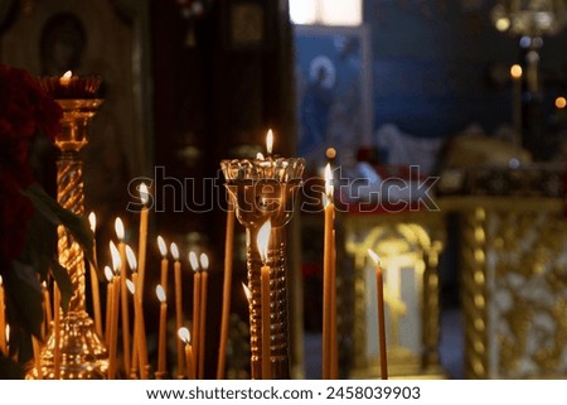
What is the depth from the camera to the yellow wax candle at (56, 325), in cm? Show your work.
Edges: (57, 285), (57, 379)
Physical size across the line of sight ≈ 9.7 cm
Size in the image = 379 - 285 = 94 px
Focal length ≈ 2450 px
Distance from the camera = focal length × physical size / size in the image = 2450 × 9.7 / 94 = 252.8 cm
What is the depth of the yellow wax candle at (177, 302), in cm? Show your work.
Edges: (174, 242), (182, 378)
Physical size across the line of sight ≈ 14.6 cm
Size in the image = √((182 - 174)² + (378 - 242)²) = 136 px
Distance from the camera = focal length × physical size / size in the image = 2450 × 14.6 / 136 = 263.0 cm
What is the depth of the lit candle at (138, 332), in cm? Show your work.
Edges: (135, 274), (140, 378)
Physical size across the line of sight ≈ 10.9 cm
Size in the image = √((140 - 135)² + (378 - 274)²) = 104 px
Distance from the camera = focal length × physical size / size in the image = 2450 × 10.9 / 104 = 256.8 cm
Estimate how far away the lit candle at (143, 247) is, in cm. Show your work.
Edges: (143, 182), (142, 299)
Physical size across the line of sight ≈ 12.7 cm
Size in the image = √((143 - 142)² + (299 - 182)²) = 117 px
Distance from the camera = focal length × physical size / size in the image = 2450 × 12.7 / 117 = 265.9 cm
